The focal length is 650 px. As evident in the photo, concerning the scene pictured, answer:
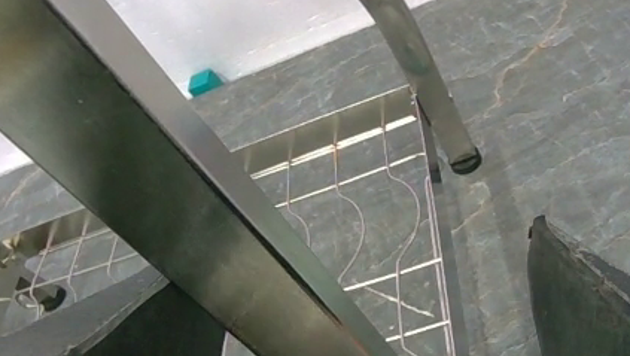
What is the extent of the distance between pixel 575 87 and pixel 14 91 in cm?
43.4

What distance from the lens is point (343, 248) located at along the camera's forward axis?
46.2 centimetres

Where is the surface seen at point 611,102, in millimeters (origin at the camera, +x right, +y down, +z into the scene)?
(205, -52, 423)

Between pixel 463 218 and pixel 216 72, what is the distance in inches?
14.95

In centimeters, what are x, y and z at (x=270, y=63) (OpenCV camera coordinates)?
(-4.5, -12.3, 69.4)

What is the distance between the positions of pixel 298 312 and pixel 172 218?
0.031 metres

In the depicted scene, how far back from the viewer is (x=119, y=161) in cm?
8.8

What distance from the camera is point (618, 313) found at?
8.8 cm

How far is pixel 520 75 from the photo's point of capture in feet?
1.586

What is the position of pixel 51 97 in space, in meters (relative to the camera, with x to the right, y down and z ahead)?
(-0.031, -0.010, 0.081)

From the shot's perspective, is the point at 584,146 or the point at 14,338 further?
the point at 584,146

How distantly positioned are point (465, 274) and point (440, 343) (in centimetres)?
4.7

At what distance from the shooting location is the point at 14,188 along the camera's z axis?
2.516 feet

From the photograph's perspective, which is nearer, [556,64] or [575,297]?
[575,297]

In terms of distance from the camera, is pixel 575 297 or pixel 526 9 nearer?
pixel 575 297

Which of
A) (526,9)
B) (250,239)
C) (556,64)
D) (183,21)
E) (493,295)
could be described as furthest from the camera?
(183,21)

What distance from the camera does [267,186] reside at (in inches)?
21.47

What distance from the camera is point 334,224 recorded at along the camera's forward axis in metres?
0.481

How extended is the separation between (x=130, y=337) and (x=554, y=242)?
7.8 cm

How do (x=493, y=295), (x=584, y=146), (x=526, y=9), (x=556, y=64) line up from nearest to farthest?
(x=493, y=295) < (x=584, y=146) < (x=556, y=64) < (x=526, y=9)

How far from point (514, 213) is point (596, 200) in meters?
0.052

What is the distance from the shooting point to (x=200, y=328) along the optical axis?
12.2 cm

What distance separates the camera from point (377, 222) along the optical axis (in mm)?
461
